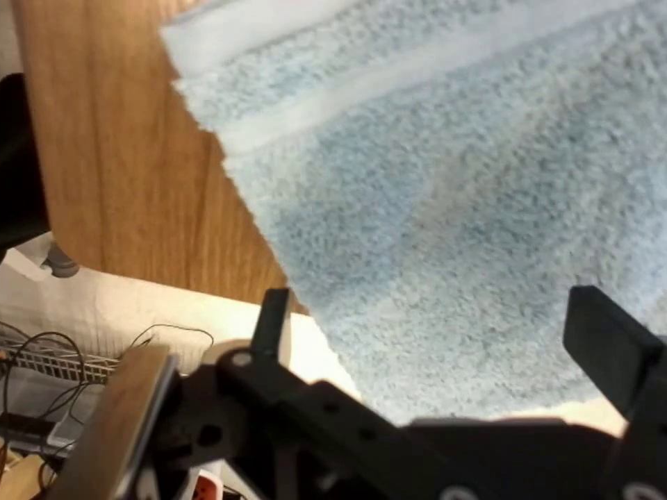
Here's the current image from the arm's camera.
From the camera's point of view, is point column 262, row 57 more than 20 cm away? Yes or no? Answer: No.
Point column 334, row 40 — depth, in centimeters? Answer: 14.1 cm.
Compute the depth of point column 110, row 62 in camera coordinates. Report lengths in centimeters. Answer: 15.2 cm.
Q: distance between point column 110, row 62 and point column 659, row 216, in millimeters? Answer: 174 mm.
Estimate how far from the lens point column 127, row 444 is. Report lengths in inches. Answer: 3.4 in.
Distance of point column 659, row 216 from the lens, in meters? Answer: 0.158 m.
